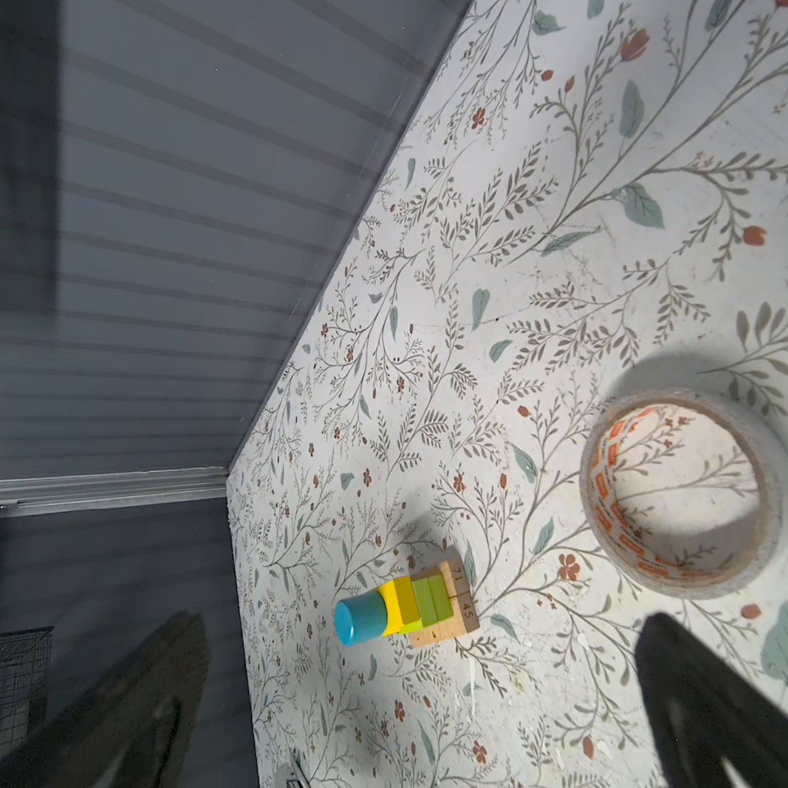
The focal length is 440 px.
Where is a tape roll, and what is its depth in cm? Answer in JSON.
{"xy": [688, 471], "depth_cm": 22.3}
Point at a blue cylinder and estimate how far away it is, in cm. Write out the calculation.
Pixel: (360, 611)
Edge pixels: (335, 626), (386, 610)
Apparent size = sqrt((386 - 335)**2 + (626 - 610)**2) = 53 px
True size ~ 3.7 cm
Distance = focal length * true size / apparent size = 440 * 3.7 / 53 = 30.7 cm
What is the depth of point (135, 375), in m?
0.641
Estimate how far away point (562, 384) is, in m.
0.284
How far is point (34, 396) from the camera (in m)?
0.610
